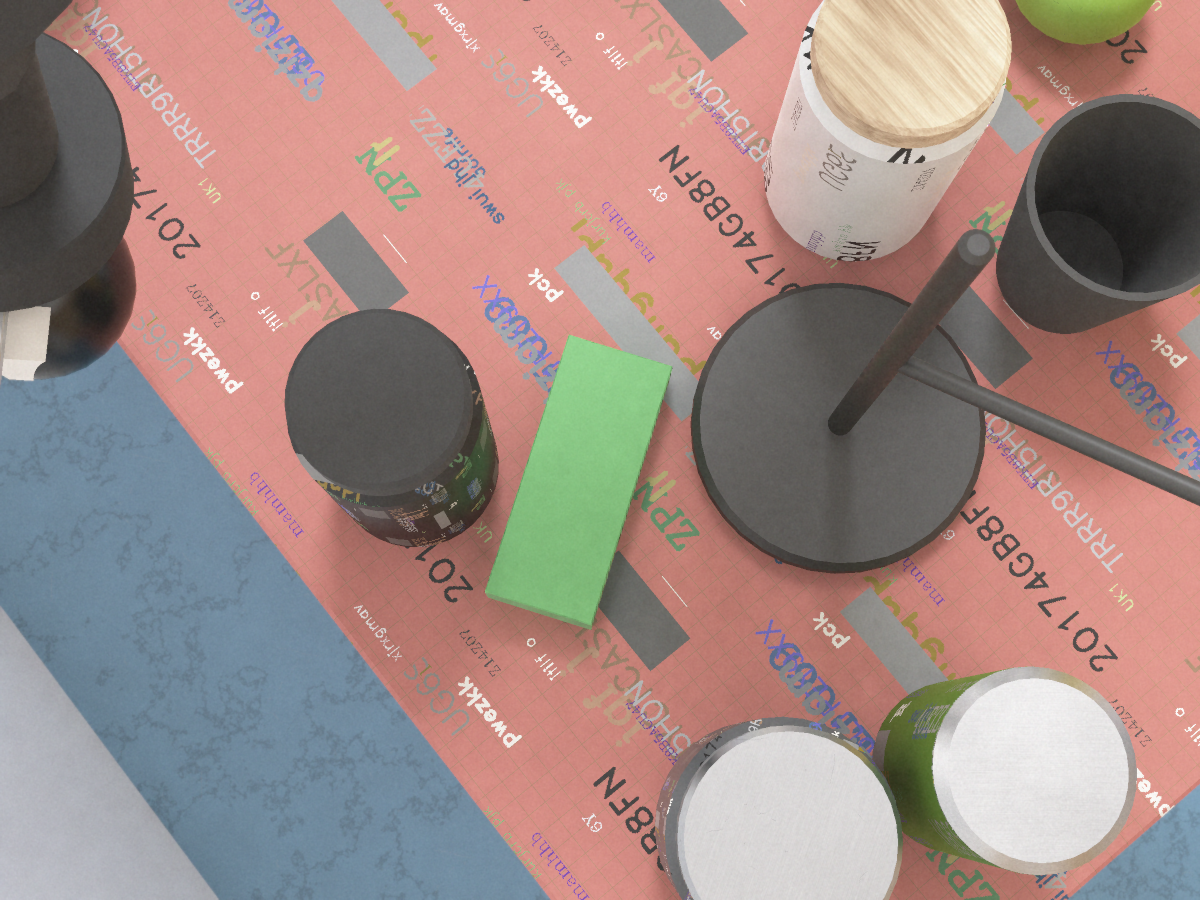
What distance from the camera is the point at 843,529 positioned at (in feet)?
2.13

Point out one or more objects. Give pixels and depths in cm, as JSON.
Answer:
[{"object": "block", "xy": [579, 482], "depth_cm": 64.1}, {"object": "can", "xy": [1010, 769], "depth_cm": 52.6}]

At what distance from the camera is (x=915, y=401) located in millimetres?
659

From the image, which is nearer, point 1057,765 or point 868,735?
point 1057,765

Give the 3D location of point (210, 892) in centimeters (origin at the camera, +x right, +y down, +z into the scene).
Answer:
(-35.7, 40.6, 151.1)

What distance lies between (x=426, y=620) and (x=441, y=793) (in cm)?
92.4

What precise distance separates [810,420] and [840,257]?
0.07m

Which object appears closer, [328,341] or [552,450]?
[328,341]

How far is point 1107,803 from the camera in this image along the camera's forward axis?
1.721 ft

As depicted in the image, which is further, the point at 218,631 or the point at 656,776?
the point at 218,631

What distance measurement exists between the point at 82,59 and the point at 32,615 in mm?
1165

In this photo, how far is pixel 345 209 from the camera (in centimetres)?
68.5

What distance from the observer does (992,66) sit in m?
0.55

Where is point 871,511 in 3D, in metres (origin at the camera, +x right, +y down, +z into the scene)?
(0.107, 0.024, 0.650)

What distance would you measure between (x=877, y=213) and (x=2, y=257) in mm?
312

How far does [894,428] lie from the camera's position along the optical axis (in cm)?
65.6

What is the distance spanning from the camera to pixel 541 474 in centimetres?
64.1

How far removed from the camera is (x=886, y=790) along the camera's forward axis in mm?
541
